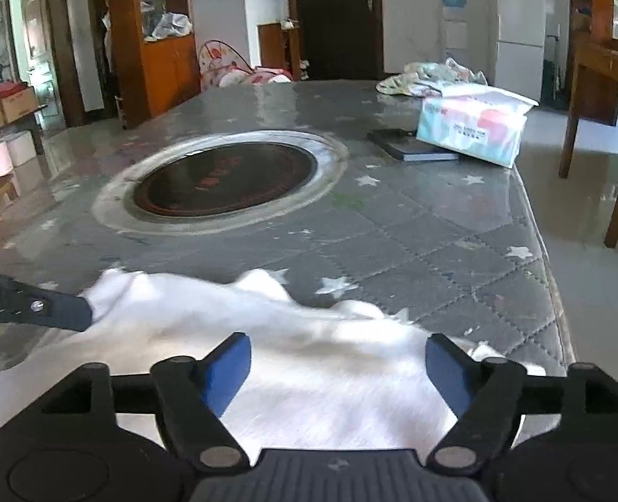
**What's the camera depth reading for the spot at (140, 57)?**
282.4 cm

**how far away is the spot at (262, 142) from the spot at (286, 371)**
43.3 cm

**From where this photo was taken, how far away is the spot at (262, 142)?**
55.3 cm

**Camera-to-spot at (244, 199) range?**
39.6 cm

